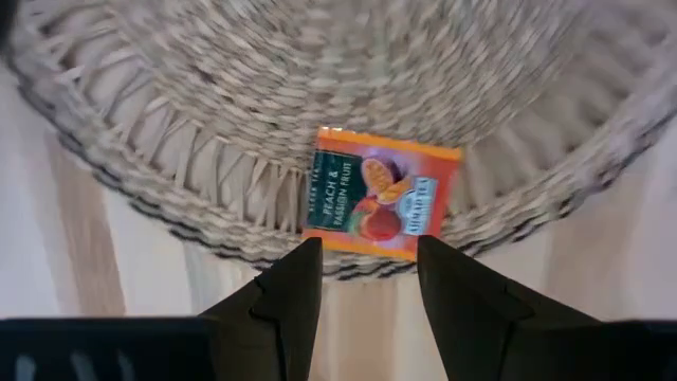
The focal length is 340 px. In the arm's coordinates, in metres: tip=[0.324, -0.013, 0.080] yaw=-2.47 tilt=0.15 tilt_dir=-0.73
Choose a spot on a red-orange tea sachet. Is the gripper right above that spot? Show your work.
Red-orange tea sachet: pixel (382, 195)
Going straight down, the gripper lands at: (363, 198)
Gap right in the picture ≈ 0.010 m
Gap up in the picture ≈ 0.002 m
Picture right, in the arm's axes = (cos(yaw), sin(yaw)) = (cos(-2.47), sin(-2.47)) = (-0.783, -0.622)
Picture up, in the arm's axes = (-sin(yaw), cos(yaw)) = (0.622, -0.783)
Move = gap right * picture right + gap up * picture up = 0.010 * (-0.783, -0.622) + 0.002 * (0.622, -0.783) = (-0.007, -0.008) m
New position = tip + move = (0.324, -0.013) + (-0.007, -0.008) = (0.317, -0.021) m
Length of the move = sqrt((-0.007)^2 + (-0.008)^2) = 0.011 m
Lined up (within 0.02 m)? 0.011 < 0.02, so yes
